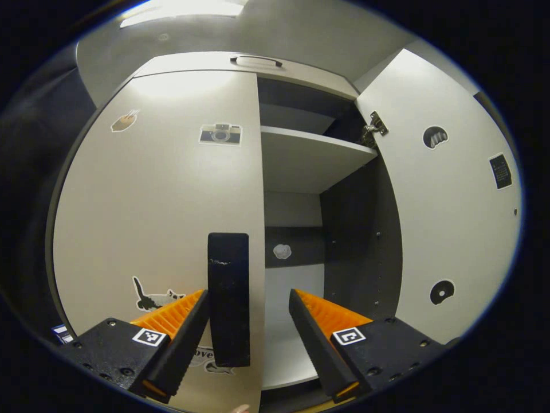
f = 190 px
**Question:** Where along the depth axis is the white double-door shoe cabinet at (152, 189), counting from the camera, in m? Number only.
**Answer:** 0.143

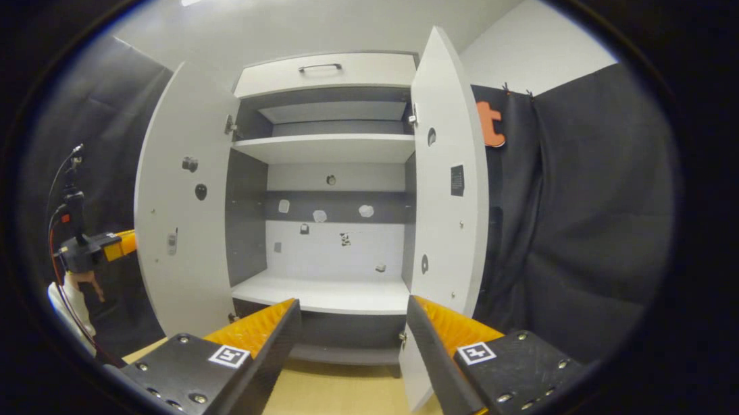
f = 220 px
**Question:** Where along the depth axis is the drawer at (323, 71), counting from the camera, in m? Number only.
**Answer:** 0.455

